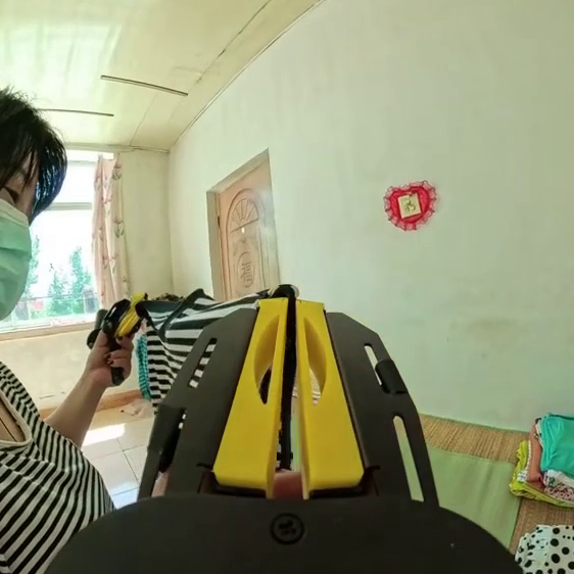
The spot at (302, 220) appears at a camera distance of 1706 mm.
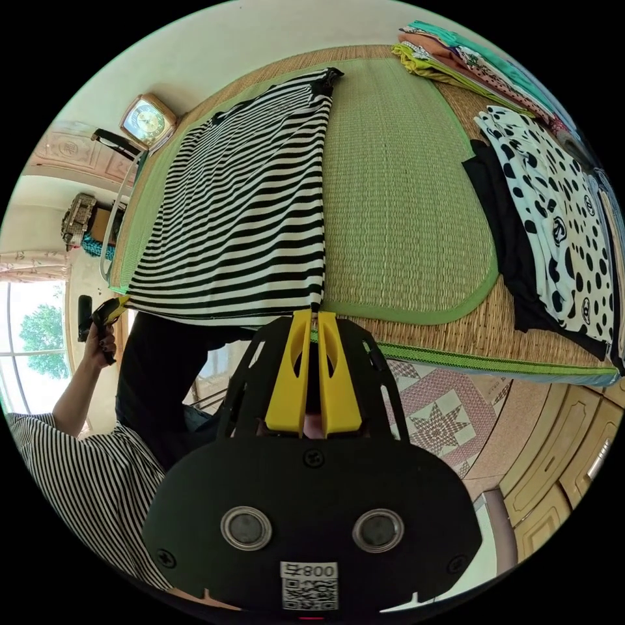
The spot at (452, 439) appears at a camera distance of 538 mm.
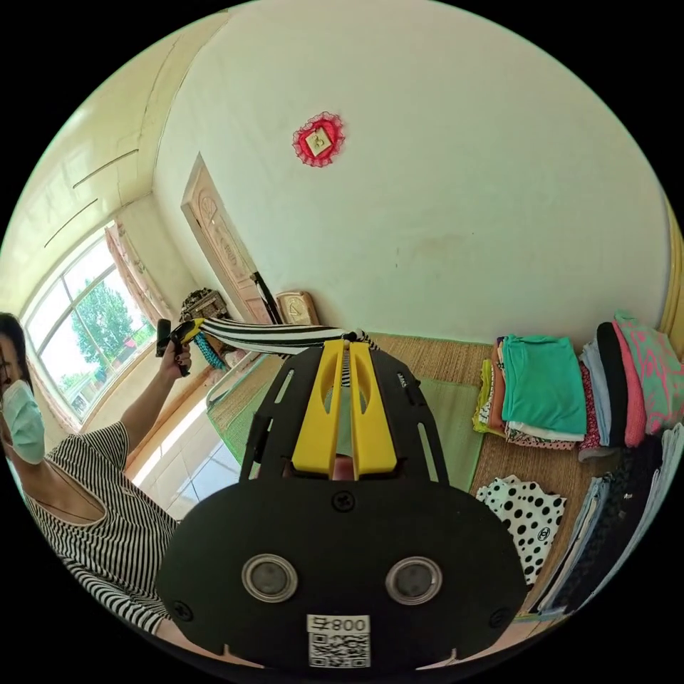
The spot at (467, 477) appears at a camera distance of 422 mm.
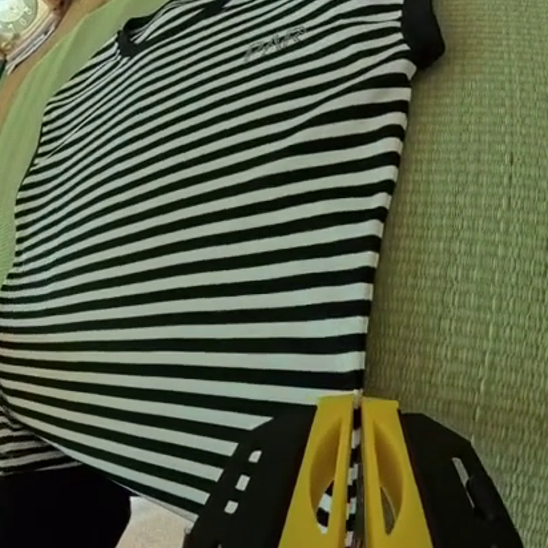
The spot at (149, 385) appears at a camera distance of 268 mm.
